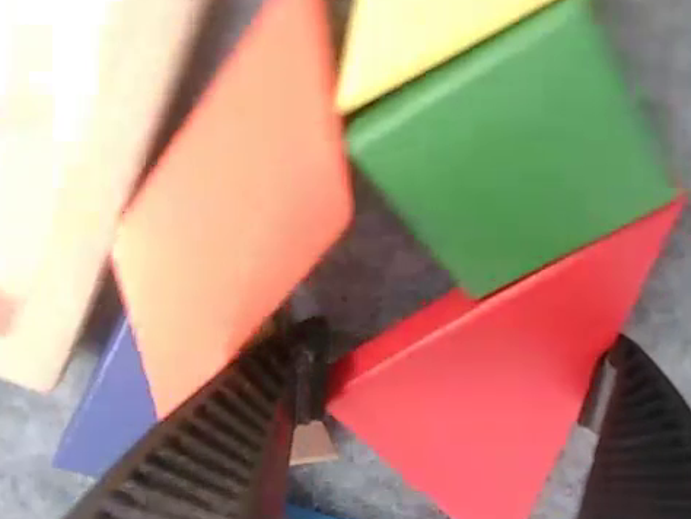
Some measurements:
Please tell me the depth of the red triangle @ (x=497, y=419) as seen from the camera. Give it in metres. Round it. 0.12 m
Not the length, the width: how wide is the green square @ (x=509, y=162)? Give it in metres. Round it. 0.03 m
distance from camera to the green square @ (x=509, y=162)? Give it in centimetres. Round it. 9 cm
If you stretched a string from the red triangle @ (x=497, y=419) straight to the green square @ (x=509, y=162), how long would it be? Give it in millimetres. 52 mm
